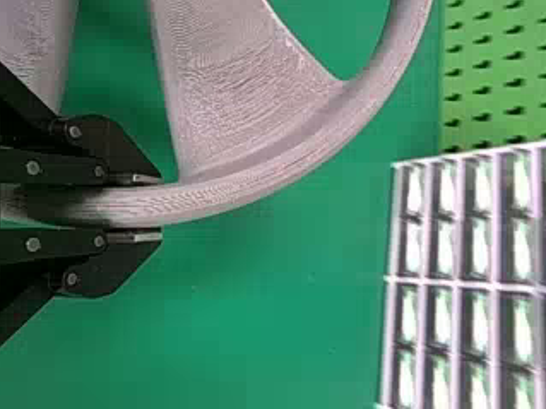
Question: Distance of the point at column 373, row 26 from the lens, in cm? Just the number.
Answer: 49.4

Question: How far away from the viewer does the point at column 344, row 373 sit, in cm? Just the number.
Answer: 40.0

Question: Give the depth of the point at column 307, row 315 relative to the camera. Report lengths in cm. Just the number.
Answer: 36.4

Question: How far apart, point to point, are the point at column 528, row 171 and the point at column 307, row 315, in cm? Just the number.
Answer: 28.5

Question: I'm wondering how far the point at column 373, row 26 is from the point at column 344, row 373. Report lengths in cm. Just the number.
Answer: 44.6

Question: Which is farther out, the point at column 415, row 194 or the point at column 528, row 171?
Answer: point at column 415, row 194

